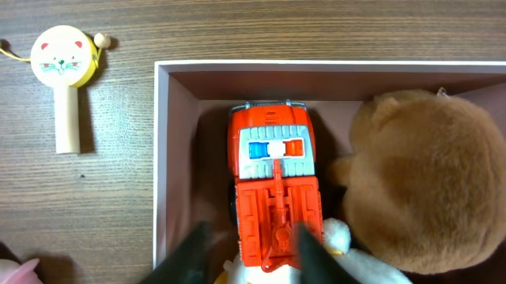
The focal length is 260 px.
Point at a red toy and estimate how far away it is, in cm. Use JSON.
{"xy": [277, 201], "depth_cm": 13.1}
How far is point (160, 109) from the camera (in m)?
0.118
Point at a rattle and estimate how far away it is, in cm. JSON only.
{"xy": [64, 58], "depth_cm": 19.7}
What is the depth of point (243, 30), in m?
0.208
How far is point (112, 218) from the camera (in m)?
0.205
